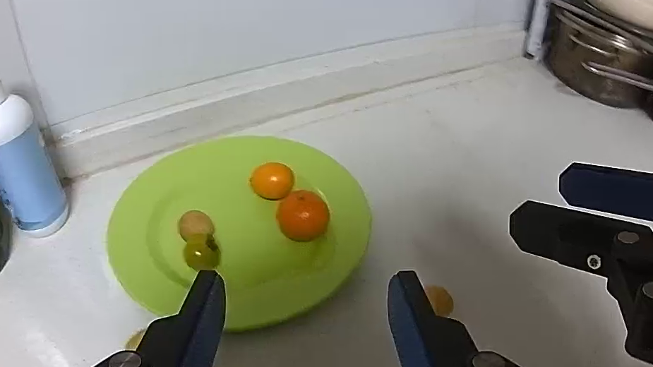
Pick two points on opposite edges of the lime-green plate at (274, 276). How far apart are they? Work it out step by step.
True size ≈ 21.7 cm
Opposite edges: (111, 265), (366, 201)
Apparent size = sqrt((366 - 111)^2 + (265 - 201)^2) = 263 px
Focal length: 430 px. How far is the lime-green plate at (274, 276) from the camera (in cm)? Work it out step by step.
Distance = focal length * true size / apparent size = 430 * 21.7 / 263 = 35.5 cm
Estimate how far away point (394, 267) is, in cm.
33.7
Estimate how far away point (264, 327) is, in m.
0.294
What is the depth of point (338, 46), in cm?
51.1
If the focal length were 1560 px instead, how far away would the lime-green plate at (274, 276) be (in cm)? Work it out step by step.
Distance = focal length * true size / apparent size = 1560 * 21.7 / 263 = 128.7 cm
